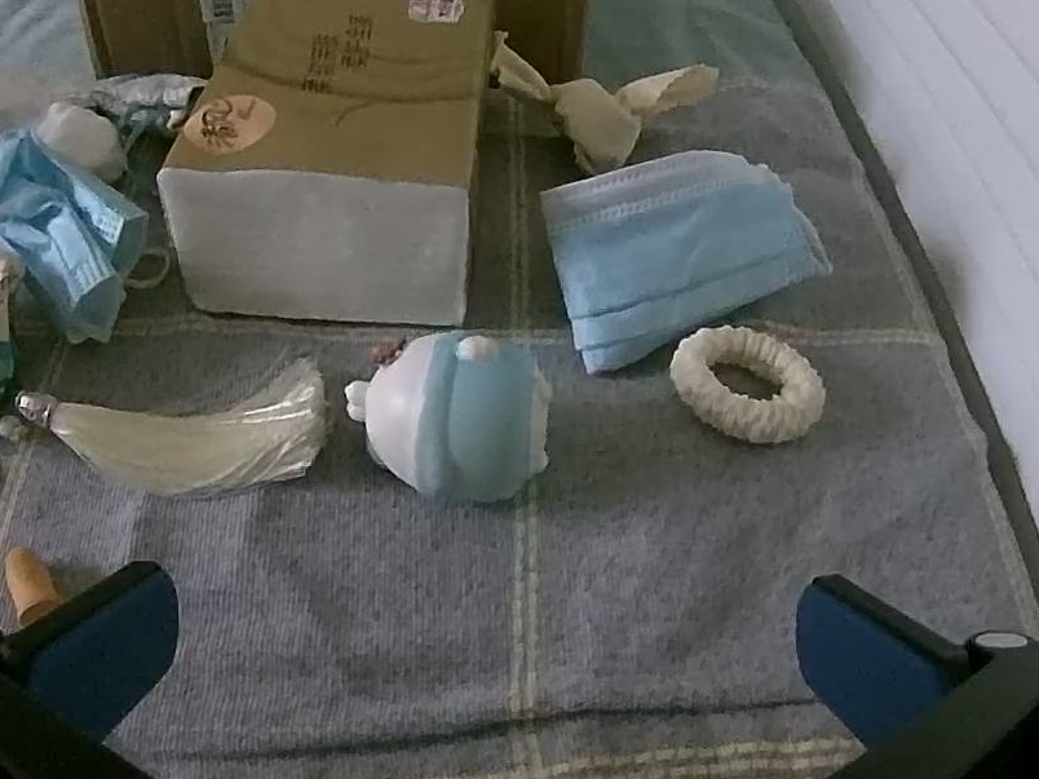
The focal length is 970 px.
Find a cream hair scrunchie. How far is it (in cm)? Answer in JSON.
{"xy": [785, 416], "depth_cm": 27.7}
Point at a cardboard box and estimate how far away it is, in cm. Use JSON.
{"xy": [318, 171], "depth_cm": 27.1}
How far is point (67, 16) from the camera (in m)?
0.458
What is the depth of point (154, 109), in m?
0.348
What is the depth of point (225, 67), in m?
0.307
